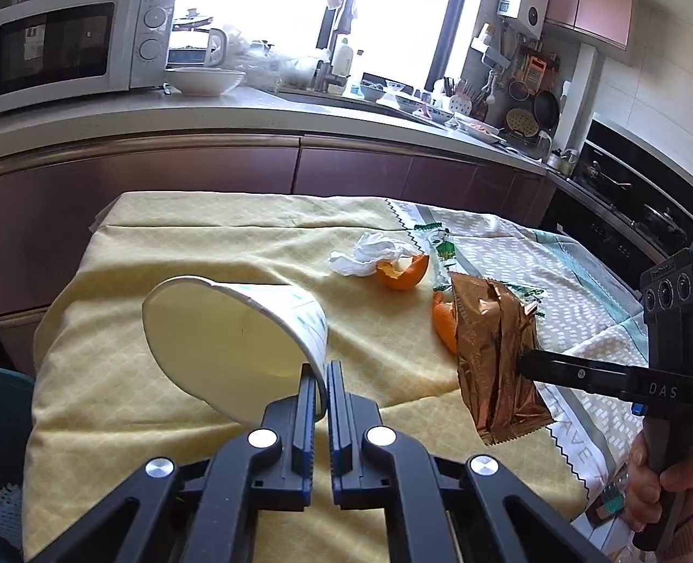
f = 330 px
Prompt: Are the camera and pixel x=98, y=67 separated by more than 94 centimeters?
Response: No.

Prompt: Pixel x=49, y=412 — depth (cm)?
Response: Around 12 centimeters.

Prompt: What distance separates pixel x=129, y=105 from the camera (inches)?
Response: Around 16 inches.

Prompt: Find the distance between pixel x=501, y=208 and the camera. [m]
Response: Around 1.30 meters.

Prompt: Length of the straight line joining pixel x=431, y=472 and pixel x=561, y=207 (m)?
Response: Around 1.72 meters.

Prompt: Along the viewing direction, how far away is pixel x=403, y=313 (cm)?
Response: Around 29 centimeters.

